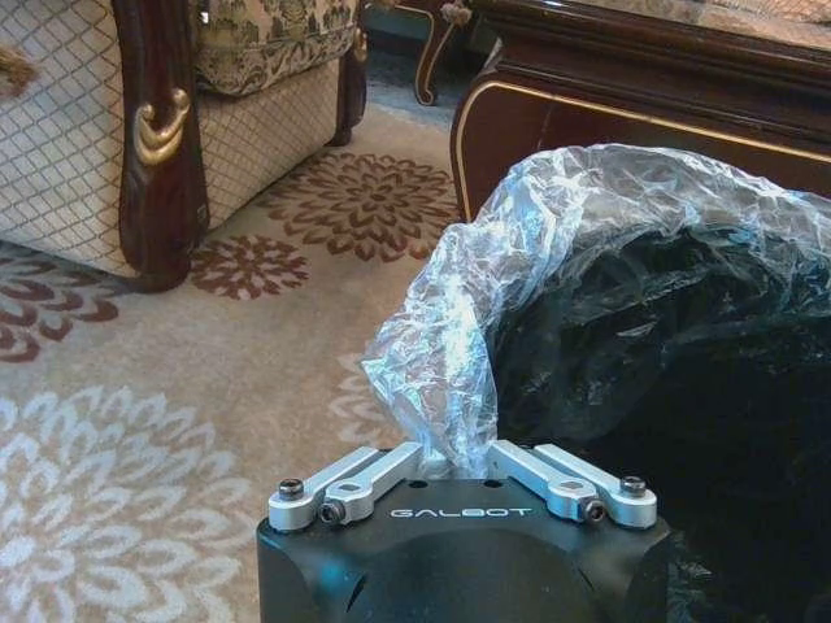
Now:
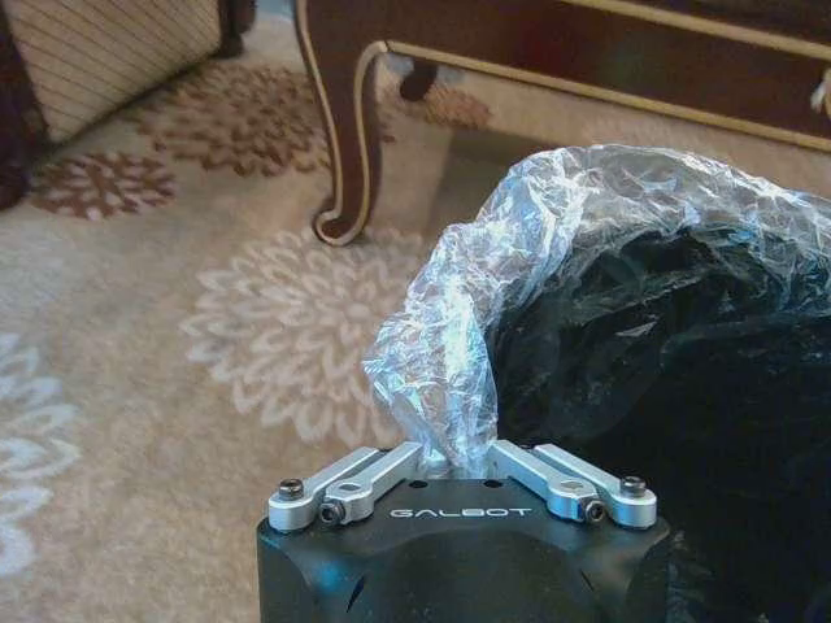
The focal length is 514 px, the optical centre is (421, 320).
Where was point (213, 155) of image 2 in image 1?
[337, 239]
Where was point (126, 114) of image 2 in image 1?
[260, 200]
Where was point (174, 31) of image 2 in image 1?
[305, 128]
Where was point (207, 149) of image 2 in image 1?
[330, 234]
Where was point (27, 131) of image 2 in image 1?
[197, 222]
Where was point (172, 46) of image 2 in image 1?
[302, 140]
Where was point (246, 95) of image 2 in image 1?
[357, 181]
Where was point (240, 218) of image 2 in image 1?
[368, 302]
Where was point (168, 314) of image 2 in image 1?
[317, 395]
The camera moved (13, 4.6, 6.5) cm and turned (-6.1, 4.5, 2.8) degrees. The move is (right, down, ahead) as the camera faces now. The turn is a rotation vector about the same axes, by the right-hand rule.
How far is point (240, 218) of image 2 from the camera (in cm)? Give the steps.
Match in image 1: (368, 302)
Lens distortion: small
Without the rotation = (368, 302) rotated by (6.1, -4.5, -2.8) degrees = (324, 250)
Disparity in x = 324 - 240 = 84 px
Pixels from centre = 324 - 421 = -97 px
Depth = (focal length * move right - pixels from centre * move ahead) / disparity = (514 * 13 - (-97) * 6.5) / 84 = (6682 - (-630.5)) / 84 = 7312.5 / 84 = 87.1 cm
